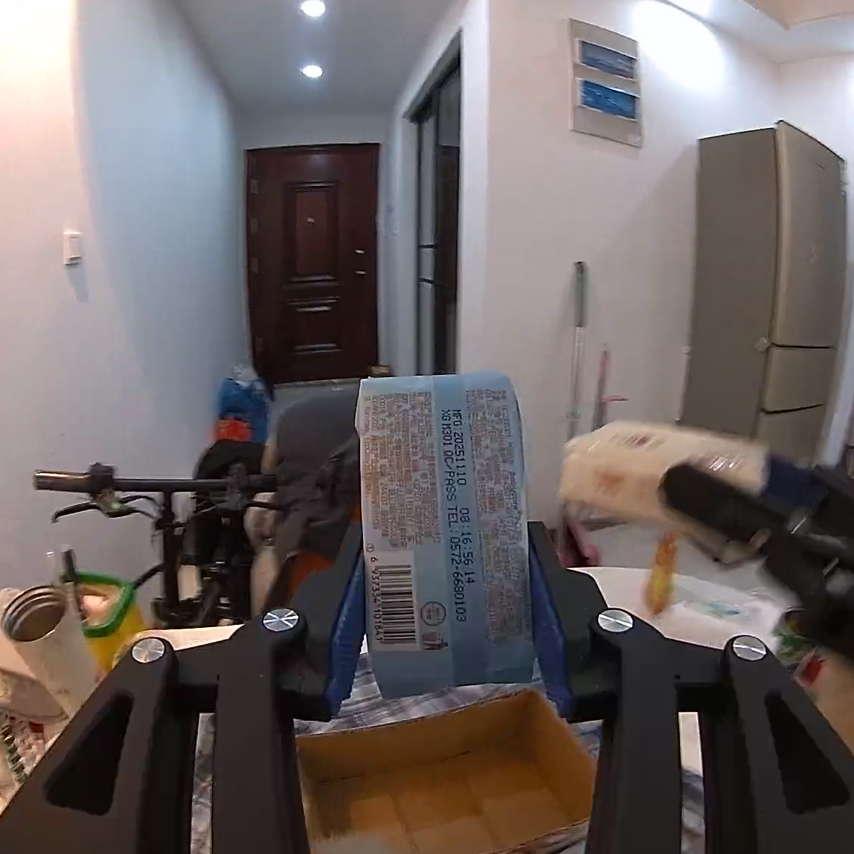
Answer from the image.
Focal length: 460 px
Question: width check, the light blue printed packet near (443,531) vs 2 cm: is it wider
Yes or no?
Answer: yes

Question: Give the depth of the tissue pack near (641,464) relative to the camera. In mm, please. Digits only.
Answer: 151

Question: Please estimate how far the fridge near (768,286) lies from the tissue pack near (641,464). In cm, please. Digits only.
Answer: 163.8

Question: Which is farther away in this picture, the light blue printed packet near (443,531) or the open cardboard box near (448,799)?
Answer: open cardboard box

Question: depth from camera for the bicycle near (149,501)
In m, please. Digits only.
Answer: 0.643

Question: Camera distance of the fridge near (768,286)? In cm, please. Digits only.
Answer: 129.0

